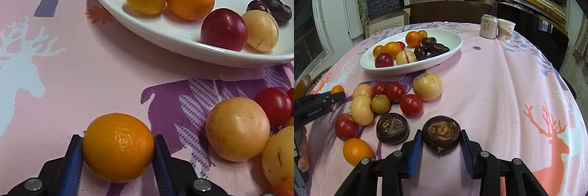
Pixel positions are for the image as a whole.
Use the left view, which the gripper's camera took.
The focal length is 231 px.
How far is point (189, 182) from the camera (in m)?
0.079
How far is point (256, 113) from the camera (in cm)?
12.3
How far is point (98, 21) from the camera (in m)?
0.219
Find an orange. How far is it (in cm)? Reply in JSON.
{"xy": [118, 148], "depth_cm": 10.2}
